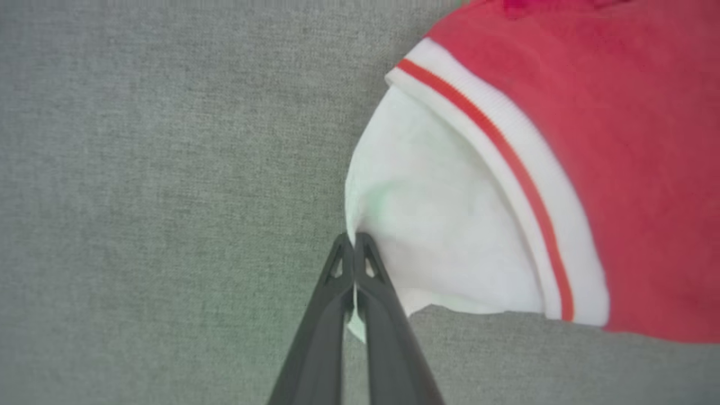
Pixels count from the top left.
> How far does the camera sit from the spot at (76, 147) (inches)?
5
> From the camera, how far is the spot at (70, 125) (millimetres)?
121
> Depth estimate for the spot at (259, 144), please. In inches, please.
5
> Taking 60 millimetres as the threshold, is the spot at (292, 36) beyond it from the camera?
Yep.
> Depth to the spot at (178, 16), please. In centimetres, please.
12
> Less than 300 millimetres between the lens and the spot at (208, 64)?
Yep.
